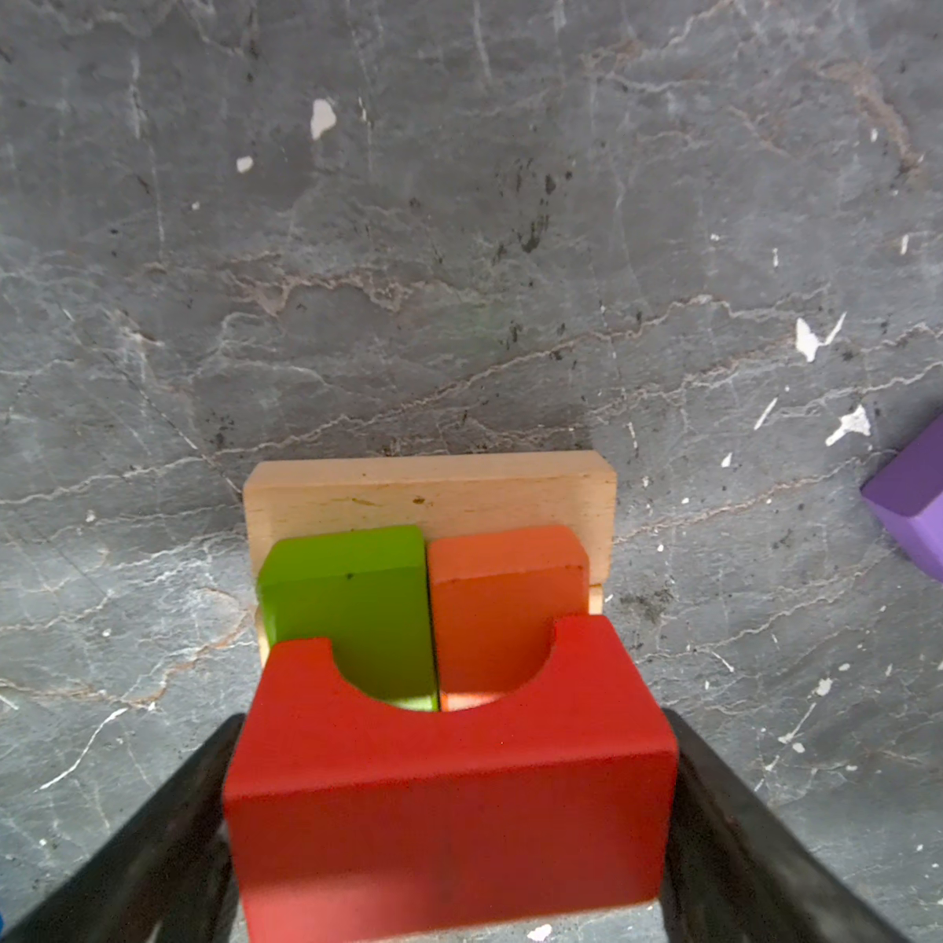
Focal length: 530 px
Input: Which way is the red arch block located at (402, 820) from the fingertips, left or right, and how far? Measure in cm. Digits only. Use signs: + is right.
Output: -0.6
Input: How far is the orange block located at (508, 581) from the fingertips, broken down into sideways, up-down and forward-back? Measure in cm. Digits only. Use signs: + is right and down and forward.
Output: +1.1, -2.4, +1.4
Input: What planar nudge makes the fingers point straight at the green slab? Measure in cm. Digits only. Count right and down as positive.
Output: -1.9, -2.6
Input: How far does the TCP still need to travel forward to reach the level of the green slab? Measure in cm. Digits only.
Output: 1.2
